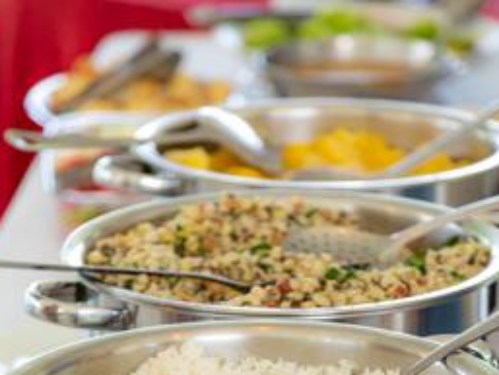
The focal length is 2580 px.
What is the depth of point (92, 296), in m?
1.93
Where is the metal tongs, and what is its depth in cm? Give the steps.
Position in the image: (125, 72)
Edges: (57, 109), (177, 51)
Size in pixels = sqrt((177 - 57)^2 + (109 - 51)^2) = 133 px
Physical size: about 15.0 cm
Distance from the camera = focal length * physical size / size in pixels = 2580 * 15.0 / 133 = 291.0 cm
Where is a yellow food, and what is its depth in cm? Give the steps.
Position in the image: (319, 154)
Edges: (167, 154), (466, 162)
Size in pixels = sqrt((466 - 167)^2 + (162 - 154)^2) = 299 px
Physical size: about 28.6 cm
Distance from the camera = focal length * physical size / size in pixels = 2580 * 28.6 / 299 = 246.8 cm
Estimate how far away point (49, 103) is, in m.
2.77
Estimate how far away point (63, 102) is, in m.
2.78
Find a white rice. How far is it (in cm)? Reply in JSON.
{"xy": [202, 374], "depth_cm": 176.2}
